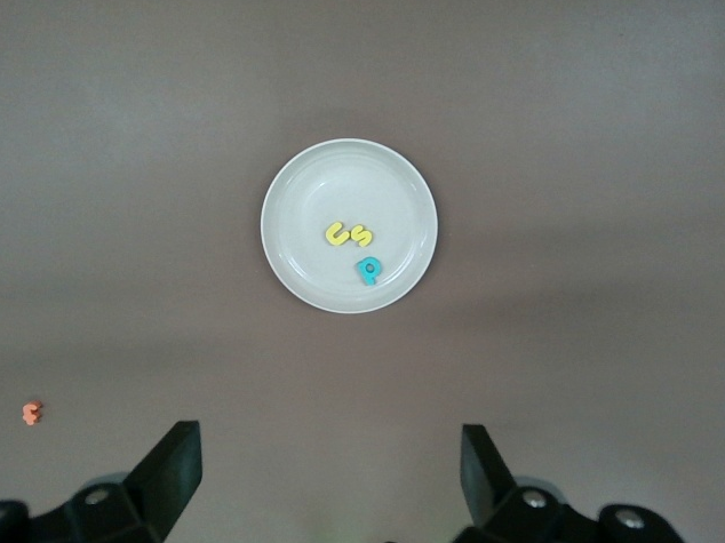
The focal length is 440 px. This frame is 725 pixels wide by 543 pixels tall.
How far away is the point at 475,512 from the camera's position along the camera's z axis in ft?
0.425

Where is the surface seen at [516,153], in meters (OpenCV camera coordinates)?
(0.175, -0.135, 0.504)

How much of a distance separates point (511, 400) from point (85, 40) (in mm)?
656

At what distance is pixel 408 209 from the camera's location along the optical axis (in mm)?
511

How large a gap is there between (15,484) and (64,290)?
0.301m

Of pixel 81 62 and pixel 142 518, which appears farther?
pixel 81 62

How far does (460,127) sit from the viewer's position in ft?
1.626

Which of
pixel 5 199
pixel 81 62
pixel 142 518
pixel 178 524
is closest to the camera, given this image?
pixel 142 518

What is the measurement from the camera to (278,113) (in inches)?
19.30

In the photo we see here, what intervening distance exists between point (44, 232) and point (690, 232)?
2.536 ft

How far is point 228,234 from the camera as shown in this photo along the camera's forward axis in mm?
524

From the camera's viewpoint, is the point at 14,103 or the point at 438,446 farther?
the point at 438,446

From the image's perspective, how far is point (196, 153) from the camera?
0.500m

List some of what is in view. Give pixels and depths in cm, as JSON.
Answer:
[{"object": "plate", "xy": [316, 204], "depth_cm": 51.0}]

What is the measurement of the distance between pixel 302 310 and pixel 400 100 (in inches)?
10.69

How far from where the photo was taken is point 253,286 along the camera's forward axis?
1.772 ft

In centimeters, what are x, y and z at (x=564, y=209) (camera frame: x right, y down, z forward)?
(23.8, -7.3, 52.0)

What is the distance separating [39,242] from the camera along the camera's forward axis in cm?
52.3
